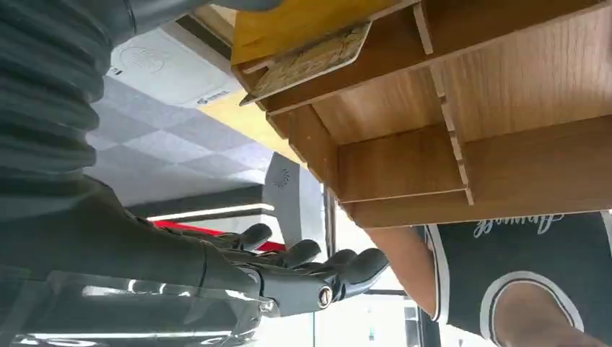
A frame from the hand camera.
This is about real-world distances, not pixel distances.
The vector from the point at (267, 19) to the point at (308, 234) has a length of 1.36 meters.
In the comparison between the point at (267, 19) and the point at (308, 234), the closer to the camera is the point at (267, 19).
